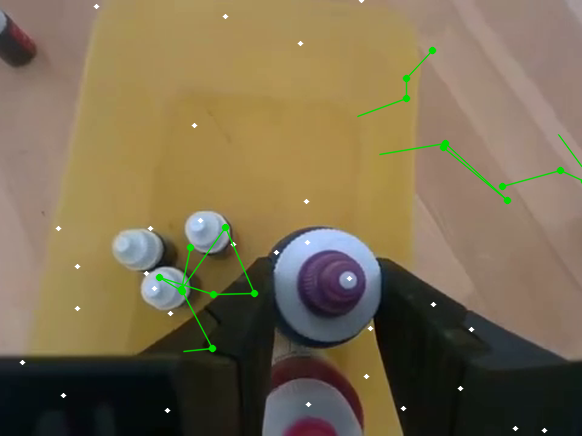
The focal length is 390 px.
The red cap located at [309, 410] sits 0.111m from the camera.
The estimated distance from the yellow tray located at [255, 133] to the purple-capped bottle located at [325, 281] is 0.138m.
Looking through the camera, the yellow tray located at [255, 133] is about 0.208m away.
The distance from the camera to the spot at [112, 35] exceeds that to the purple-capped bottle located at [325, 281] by 0.132m.
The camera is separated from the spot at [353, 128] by 0.210m.
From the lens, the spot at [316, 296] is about 0.087m away.
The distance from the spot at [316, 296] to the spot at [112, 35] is 0.207m.
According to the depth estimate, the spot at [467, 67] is 0.217m from the camera.
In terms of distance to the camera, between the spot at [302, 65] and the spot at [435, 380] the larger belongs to the spot at [302, 65].
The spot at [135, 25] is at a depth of 0.220m.
